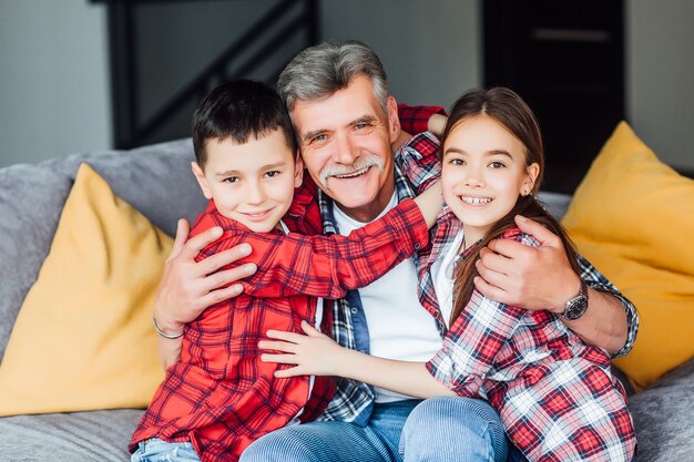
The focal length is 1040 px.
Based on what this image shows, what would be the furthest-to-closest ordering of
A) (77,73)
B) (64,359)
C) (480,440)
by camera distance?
1. (77,73)
2. (64,359)
3. (480,440)

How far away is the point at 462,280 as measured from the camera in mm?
1903

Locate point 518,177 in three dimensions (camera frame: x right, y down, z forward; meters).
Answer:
(0.31, -0.10, 1.88)

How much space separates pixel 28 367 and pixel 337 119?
0.88 meters

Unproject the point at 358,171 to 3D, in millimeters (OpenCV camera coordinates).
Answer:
(23, -118, 2055)

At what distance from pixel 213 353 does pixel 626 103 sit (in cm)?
410

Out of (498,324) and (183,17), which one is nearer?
(498,324)

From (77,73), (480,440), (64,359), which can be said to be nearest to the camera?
(480,440)

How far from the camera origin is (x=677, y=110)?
214 inches

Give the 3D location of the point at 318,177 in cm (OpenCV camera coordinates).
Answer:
(-6, -11, 209)

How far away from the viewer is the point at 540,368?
1882mm

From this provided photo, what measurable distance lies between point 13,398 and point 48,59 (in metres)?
3.72

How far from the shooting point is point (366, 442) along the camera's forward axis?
204 cm

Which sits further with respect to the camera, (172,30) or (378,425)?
(172,30)

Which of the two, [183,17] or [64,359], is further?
[183,17]

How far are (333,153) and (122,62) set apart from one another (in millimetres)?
3647

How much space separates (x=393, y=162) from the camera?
2.16 m

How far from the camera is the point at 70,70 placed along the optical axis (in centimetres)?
563

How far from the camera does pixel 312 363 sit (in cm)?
195

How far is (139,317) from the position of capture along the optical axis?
92.5 inches

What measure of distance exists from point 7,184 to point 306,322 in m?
0.90

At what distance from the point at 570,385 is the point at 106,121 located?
428cm

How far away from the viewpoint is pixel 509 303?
1.81 metres
